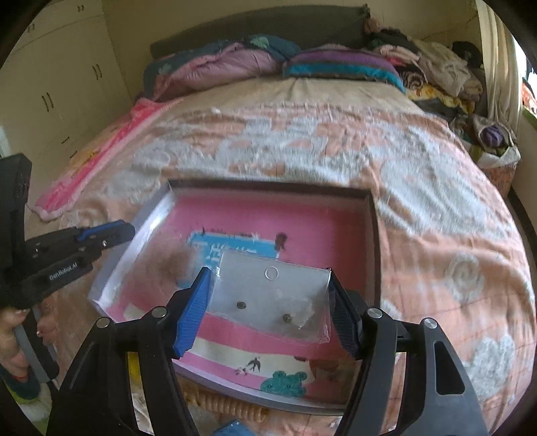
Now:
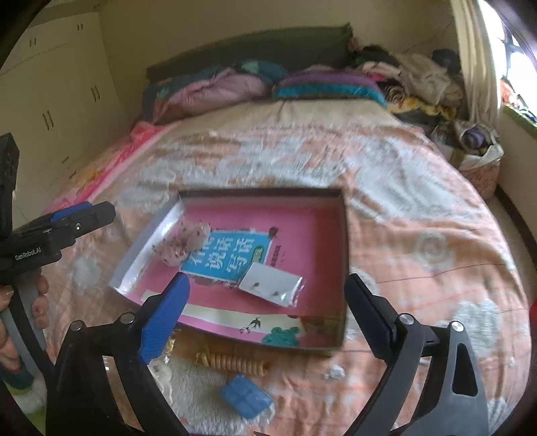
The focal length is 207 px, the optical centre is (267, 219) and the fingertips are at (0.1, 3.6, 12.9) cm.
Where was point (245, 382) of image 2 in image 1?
[238, 429]
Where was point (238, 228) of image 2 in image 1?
[237, 232]
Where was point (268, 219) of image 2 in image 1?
[274, 222]
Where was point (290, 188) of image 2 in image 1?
[303, 182]
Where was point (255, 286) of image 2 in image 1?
[257, 314]
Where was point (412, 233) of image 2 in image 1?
[445, 252]
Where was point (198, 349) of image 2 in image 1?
[186, 388]
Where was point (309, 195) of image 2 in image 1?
[327, 193]
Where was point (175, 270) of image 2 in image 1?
[161, 284]
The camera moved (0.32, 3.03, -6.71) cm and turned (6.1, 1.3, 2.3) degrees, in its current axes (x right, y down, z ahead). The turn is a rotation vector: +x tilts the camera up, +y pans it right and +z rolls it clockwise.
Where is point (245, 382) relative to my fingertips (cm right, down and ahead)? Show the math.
Match in image 1: (238, 429)
Lens distortion: too large to triangulate
Estimated depth: about 14.4 cm
Right of the camera: about -2.0 cm
Down from the camera: about 14.8 cm
Offset = (right, down, depth) - fingertips = (-2.0, 14.8, 14.4) - (0.1, 3.6, 12.9) = (-2.1, 11.2, 1.5) cm
If I closed now, would that point be between the fingertips? no
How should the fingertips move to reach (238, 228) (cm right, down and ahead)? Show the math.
Match in image 1: (237, 232)
Lens distortion: small
With the camera's turn undone = (237, 232) rotated by (-6.1, -1.3, -2.3) degrees = (233, 256)
Disparity in y = 256 - 228 = 28 px
Pixels from centre = 256 - 219 = 37 px
Depth = (focal length * move down - pixels from centre * move ahead) / disparity = (207 * 3.03 - 37 * (-6.71)) / 28 = (627.21 - (-248.27)) / 28 = 875.48 / 28 = 31.3 cm
Right of the camera = (x - centre x) * depth / focal length = (238 - 267) * 31.3 / 207 = -4.4 cm
Down from the camera = (y - centre y) * depth / focal length = (228 - 219) * 31.3 / 207 = 1.4 cm
Offset = (right, down, depth) - fingertips = (-4.4, 1.4, 31.3) - (0.1, 3.6, 12.9) = (-4.5, -2.2, 18.4) cm
If I closed now, would that point be between the fingertips? no
